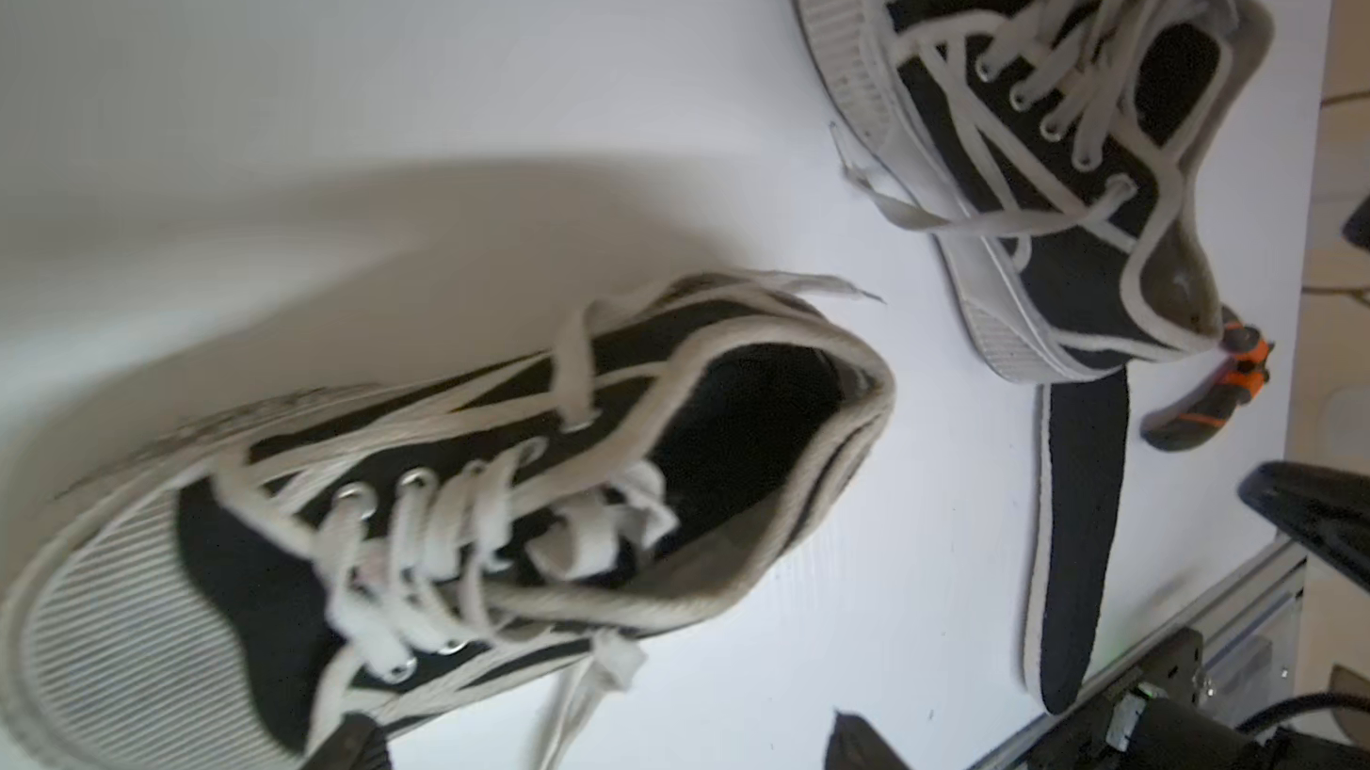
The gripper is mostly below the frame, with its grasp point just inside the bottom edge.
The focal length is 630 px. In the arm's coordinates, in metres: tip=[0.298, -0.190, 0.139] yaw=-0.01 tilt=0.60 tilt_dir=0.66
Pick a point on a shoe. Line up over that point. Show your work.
Shoe: at (1034, 60)
Spot straight below the gripper: (487, 597)
Offset right in the picture ≈ 0.190 m
Offset up in the picture ≈ 0.141 m
Picture right, in the arm's axes = (cos(yaw), sin(yaw)) = (cos(-0.01), sin(-0.01)) = (1.000, -0.010)
Picture up, in the arm's axes = (-sin(yaw), cos(yaw)) = (0.010, 1.000)
Move = offset right * picture right + offset up * picture up = 0.190 * (1.000, -0.010) + 0.141 * (0.010, 1.000) = (0.191, 0.139) m
Target = tip + move = (0.298, -0.190) + (0.191, 0.139) = (0.489, -0.051) m
Distance to move = sqrt(0.191^2 + 0.139^2) = 0.236 m
Lined up already (within 0.02 m)? 0.236 >= 0.02, so no
